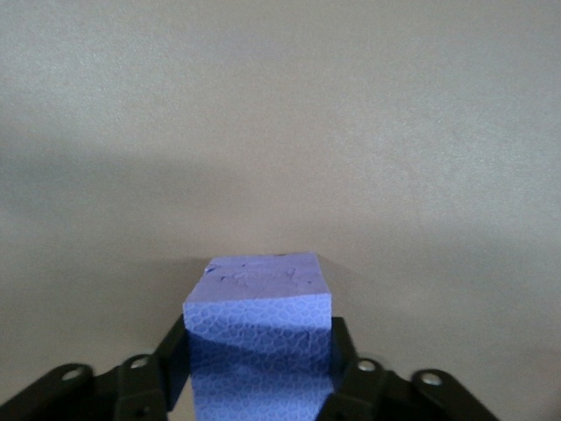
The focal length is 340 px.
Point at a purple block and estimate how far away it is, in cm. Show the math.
Location: (258, 310)
Endpoints: (190, 337), (330, 336)
Span in the image = sqrt((330 - 190)^2 + (337 - 336)^2) = 140 px
Real span: about 5.6 cm
Depth = focal length * real span / span in the image = 340 * 5.6 / 140 = 13.6 cm
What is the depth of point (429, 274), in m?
0.198
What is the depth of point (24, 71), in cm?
17.5
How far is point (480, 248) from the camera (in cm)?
19.6
